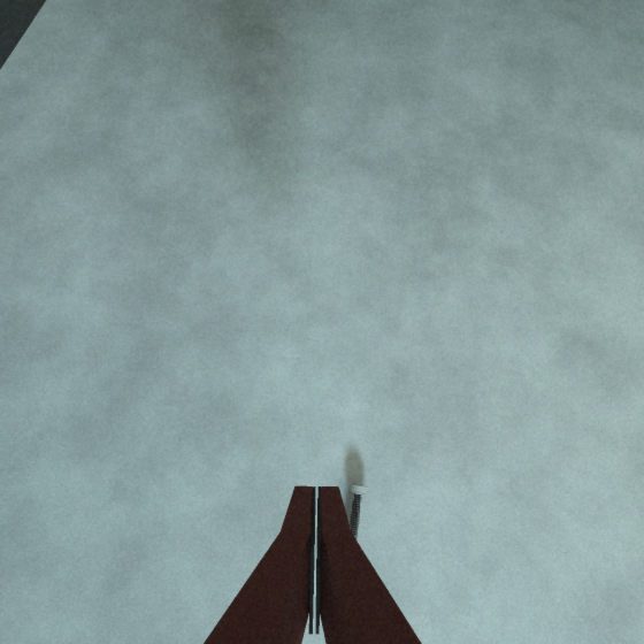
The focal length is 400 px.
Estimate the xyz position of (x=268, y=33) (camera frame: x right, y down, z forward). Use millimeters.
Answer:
(-50, -269, 374)

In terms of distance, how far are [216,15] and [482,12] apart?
0.844 feet

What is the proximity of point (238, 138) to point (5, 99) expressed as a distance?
7.95 inches

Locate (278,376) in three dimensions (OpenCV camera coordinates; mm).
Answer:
(-28, 36, 263)

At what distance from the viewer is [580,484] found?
9.66 inches

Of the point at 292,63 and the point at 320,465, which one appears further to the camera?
the point at 292,63

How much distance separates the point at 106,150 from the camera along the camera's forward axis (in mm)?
323

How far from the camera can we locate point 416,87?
355mm

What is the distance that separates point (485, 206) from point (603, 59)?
0.700 feet

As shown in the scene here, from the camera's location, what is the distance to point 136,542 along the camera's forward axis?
0.228m

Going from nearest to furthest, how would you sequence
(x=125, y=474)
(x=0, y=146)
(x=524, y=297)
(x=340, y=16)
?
(x=125, y=474) < (x=524, y=297) < (x=0, y=146) < (x=340, y=16)

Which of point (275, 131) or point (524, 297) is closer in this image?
point (524, 297)

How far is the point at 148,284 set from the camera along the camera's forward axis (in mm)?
283

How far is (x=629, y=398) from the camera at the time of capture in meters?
0.265

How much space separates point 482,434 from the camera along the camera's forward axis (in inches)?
10.01

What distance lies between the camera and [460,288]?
289 millimetres

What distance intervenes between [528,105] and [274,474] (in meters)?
0.368
